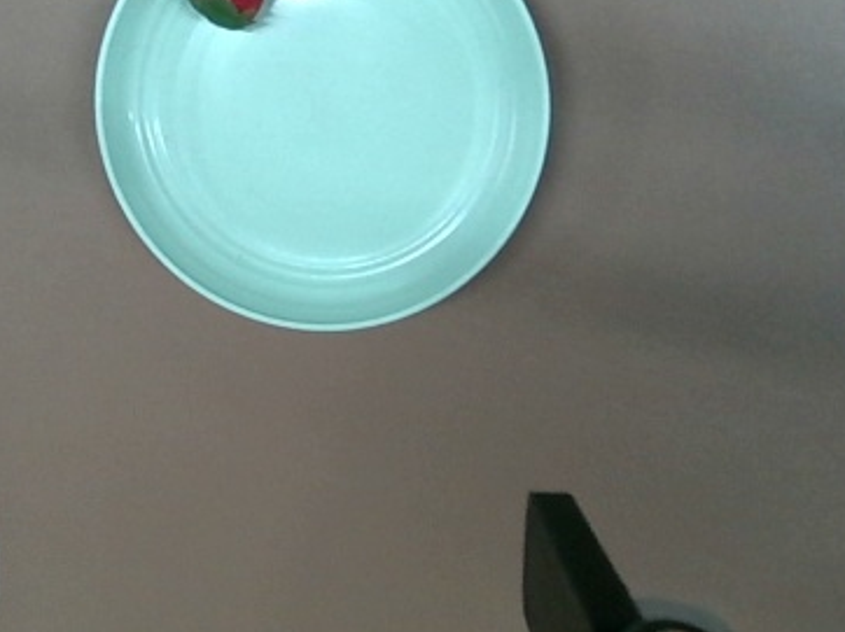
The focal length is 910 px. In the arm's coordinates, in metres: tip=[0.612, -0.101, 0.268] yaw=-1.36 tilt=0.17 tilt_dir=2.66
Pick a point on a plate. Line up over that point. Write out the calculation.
Plate: at (327, 162)
Spot straight below the gripper: (358, 209)
Gap right in the image ≈ -0.015 m
Gap up in the image ≈ 0.023 m
Image right, in the arm's axes = (cos(yaw), sin(yaw)) = (cos(-1.36), sin(-1.36)) = (0.209, -0.978)
Image up, in the arm's axes = (-sin(yaw), cos(yaw)) = (0.978, 0.209)
Move = gap right × image right + gap up × image up = -0.015 × (0.209, -0.978) + 0.023 × (0.978, 0.209) = (0.019, 0.019) m
Goal = tip + move = (0.612, -0.101) + (0.019, 0.019) = (0.631, -0.082) m
Distance to move = √(0.019² + 0.019²) = 0.027 m
Lined up already (within 0.02 m)? 0.027 ≥ 0.02, so no
